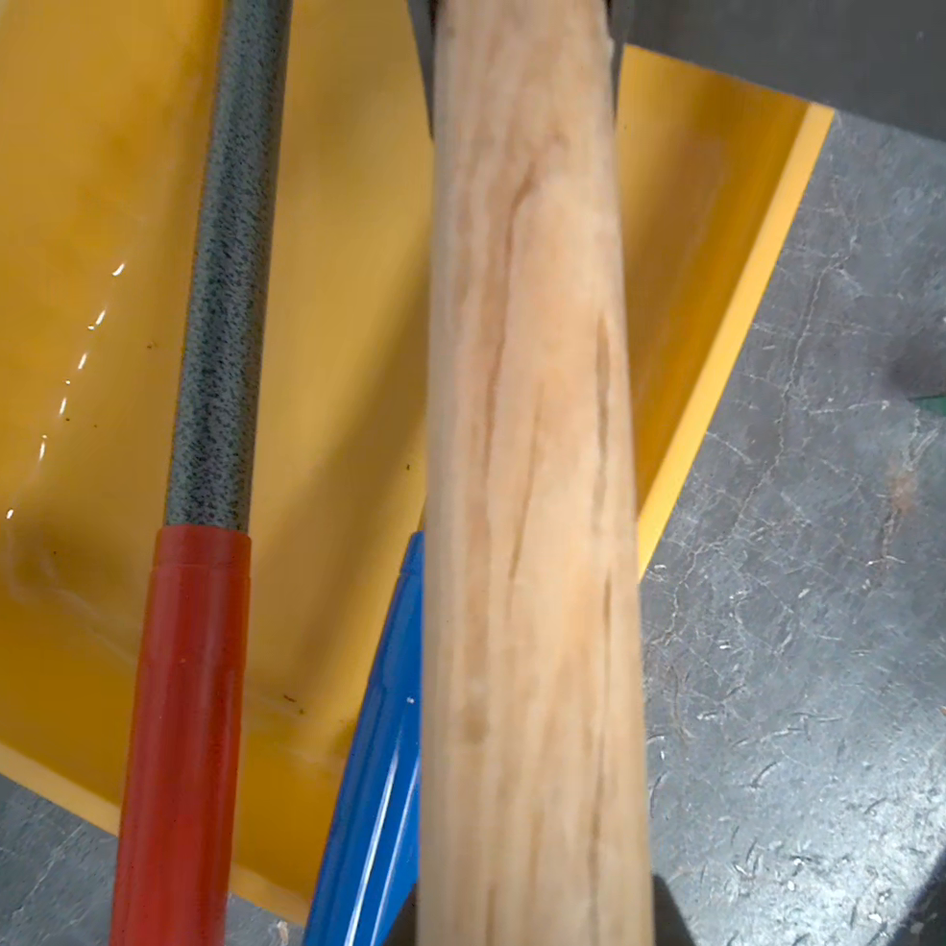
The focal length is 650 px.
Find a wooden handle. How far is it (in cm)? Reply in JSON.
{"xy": [534, 933], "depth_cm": 6.0}
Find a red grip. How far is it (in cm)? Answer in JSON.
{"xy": [188, 674], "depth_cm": 16.8}
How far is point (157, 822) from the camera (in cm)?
15.8
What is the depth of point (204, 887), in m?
0.159
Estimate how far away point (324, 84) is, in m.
0.264
